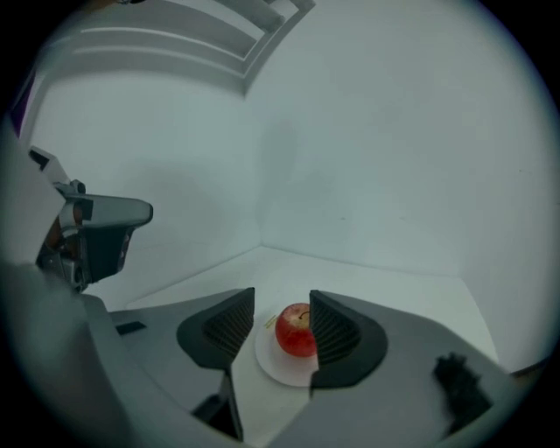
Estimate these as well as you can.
Can you tell how much farther the camera is from the spot at <388, 157> than from the apple @ <296, 331>?
0.123 metres
Let me know the depth of the spot at <356, 228>.
0.367 metres
the depth at the spot at <361, 162>?
0.319 metres
How far away from the viewer does the spot at <371, 251> sit?
0.347 metres
